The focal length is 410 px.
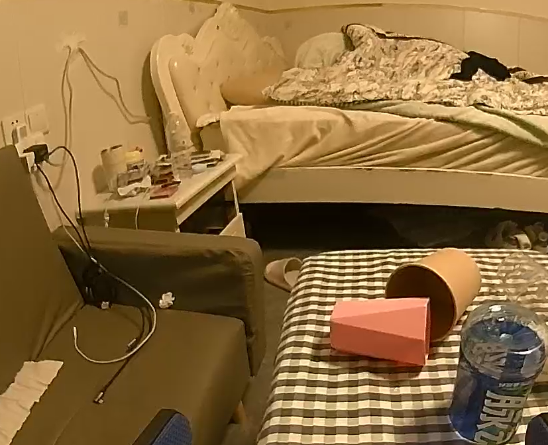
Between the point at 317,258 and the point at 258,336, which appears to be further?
the point at 258,336

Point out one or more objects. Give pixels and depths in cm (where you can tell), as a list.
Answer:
- blue cup (495, 374): 23.8 cm
- bed (438, 136): 135.1 cm
- brown paper cup (438, 285): 38.7 cm
- pink faceted cup (380, 331): 36.5 cm
- clear plastic cup (534, 279)
- cluttered nightstand (160, 183): 123.6 cm

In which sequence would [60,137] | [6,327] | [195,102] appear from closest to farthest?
[6,327] < [60,137] < [195,102]

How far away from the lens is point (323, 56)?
1899mm

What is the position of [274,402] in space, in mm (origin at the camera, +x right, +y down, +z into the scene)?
(-4, 167, 356)

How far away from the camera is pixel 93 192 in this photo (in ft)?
4.224

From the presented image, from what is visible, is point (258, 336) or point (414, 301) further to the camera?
point (258, 336)

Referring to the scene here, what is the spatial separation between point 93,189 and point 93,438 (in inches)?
35.22

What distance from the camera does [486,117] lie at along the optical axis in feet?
4.214

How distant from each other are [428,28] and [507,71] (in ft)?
2.896

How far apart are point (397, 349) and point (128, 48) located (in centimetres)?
148.5

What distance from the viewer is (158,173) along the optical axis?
4.257 feet

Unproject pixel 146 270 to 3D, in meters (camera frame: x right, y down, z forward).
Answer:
(-0.301, 0.102, 0.923)

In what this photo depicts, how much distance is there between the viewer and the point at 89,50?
3.937 ft

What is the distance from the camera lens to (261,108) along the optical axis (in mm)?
1651

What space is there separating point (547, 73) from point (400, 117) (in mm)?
1896

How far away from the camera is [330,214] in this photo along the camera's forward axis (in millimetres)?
1922

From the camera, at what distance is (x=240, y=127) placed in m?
1.576
